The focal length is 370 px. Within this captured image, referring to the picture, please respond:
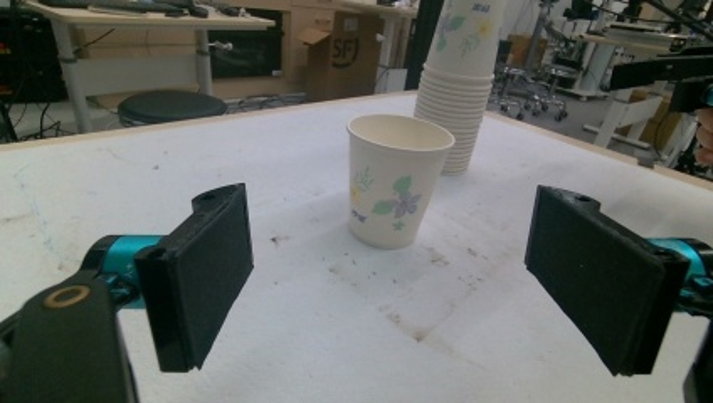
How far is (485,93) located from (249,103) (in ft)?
8.120

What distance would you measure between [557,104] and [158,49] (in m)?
3.290

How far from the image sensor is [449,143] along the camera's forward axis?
24.7 cm

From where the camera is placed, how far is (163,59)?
174.8cm

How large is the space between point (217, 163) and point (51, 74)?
2.311 m

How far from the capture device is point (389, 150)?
219 millimetres

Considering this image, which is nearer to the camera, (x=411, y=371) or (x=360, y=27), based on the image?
(x=411, y=371)

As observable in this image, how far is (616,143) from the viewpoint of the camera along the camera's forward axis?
2.705 meters

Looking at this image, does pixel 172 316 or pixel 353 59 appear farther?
pixel 353 59

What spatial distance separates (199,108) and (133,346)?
109.9cm

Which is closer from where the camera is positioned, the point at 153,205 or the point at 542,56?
the point at 153,205

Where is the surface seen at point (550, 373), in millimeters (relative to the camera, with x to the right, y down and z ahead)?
(102, 91, 190)

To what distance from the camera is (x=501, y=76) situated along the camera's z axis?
11.314ft

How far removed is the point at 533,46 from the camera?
348.9 centimetres

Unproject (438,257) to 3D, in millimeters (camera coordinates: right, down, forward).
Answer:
(59, 41, 264)

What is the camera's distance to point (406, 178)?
23.1cm

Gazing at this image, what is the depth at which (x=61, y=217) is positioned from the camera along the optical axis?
254 millimetres

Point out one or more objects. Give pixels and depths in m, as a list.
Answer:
- single cup (397,180): 0.231 m
